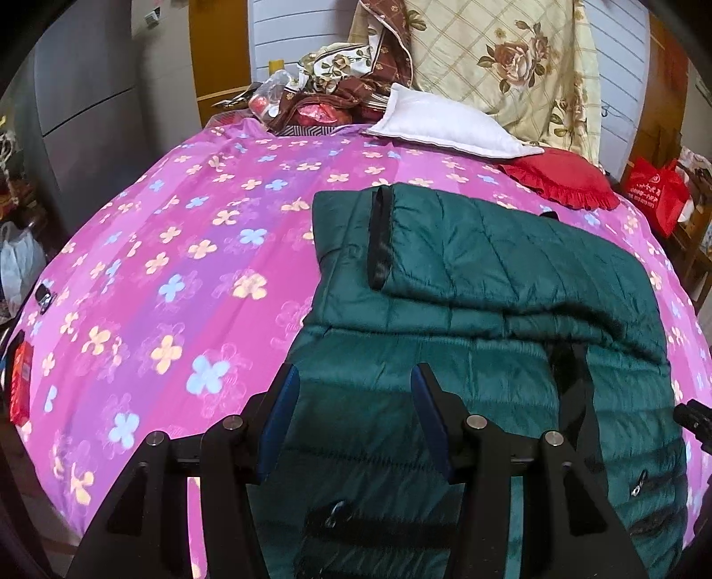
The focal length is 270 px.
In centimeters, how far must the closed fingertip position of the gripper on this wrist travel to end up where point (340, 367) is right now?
5.1

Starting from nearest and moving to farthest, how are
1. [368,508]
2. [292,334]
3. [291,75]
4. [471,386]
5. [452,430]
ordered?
[452,430] → [368,508] → [471,386] → [292,334] → [291,75]

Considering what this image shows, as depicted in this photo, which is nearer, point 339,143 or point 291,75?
point 339,143

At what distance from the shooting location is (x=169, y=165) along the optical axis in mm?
479

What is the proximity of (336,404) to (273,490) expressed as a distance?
68 mm

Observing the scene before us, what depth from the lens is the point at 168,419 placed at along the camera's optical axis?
0.17 m

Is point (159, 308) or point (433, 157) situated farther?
point (433, 157)

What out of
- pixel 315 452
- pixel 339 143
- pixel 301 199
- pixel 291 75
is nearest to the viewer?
pixel 315 452

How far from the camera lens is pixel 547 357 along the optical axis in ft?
0.62

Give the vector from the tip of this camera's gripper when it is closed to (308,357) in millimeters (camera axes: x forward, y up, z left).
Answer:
(54, -6, 33)

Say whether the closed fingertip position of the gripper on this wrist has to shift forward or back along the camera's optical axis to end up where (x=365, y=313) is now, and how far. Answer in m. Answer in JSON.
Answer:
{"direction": "forward", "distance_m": 0.067}

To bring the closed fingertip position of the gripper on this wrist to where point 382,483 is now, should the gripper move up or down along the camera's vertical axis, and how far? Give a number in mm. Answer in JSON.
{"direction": "down", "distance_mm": 71}

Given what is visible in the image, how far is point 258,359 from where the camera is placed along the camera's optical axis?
214 mm

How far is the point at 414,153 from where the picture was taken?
532 millimetres

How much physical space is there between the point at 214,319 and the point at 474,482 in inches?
9.90

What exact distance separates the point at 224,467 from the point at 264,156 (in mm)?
618

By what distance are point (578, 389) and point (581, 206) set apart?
19.87 inches

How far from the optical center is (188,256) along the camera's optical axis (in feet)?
0.99

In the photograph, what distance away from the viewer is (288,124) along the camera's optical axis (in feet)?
2.35

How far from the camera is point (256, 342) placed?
22.5cm

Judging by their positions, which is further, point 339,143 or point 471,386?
point 339,143

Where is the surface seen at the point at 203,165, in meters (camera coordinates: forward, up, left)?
(0.464, 0.281, 0.323)

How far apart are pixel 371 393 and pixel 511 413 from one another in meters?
0.10

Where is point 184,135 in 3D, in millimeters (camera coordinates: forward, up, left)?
(1090, 905, 951)

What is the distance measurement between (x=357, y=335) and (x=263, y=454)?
0.13 meters

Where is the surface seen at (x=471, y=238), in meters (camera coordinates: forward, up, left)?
(0.216, 0.052, -0.098)

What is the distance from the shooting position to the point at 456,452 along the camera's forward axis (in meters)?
0.07
